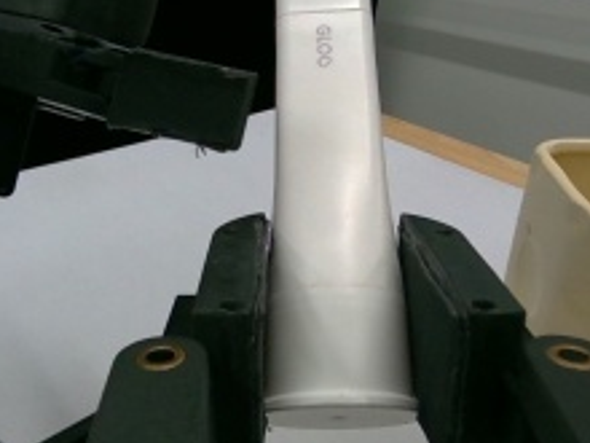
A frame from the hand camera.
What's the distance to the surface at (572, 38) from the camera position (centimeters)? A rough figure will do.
139 cm

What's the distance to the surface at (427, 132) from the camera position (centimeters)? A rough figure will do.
61 cm

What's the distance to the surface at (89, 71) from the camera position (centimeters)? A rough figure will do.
16 cm

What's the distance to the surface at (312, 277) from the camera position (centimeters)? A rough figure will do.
8 cm

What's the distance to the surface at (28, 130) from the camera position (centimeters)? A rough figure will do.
16 cm

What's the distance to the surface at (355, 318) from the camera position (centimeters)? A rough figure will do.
8 cm

